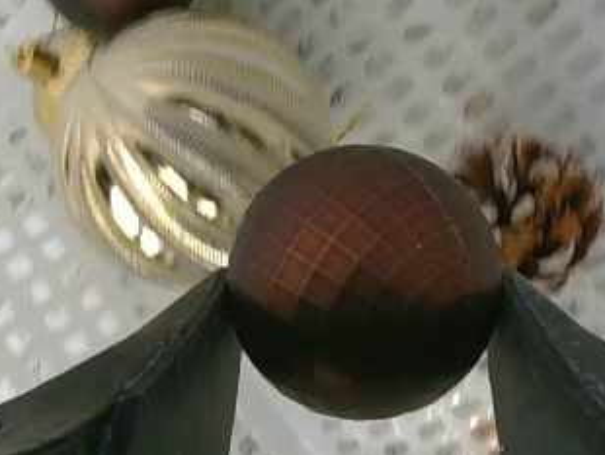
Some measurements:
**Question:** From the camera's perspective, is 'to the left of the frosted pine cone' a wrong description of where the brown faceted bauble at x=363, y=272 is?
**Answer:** no

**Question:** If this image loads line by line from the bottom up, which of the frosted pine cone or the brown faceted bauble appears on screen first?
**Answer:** the brown faceted bauble

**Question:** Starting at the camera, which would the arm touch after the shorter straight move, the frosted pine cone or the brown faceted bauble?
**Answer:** the brown faceted bauble

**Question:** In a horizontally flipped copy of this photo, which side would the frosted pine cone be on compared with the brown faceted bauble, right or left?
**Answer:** left

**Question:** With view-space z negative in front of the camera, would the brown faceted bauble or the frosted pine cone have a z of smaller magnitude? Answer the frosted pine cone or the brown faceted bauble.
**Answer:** the brown faceted bauble

